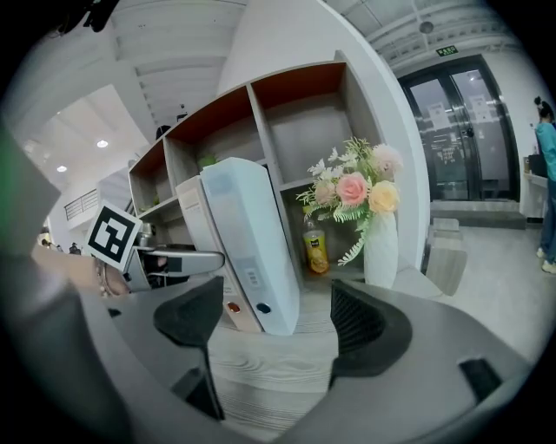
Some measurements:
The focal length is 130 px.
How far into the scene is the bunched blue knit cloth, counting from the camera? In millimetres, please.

Not in this picture

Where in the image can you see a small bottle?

(314, 247)

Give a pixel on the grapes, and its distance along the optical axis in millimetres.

Not visible

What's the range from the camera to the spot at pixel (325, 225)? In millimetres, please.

394

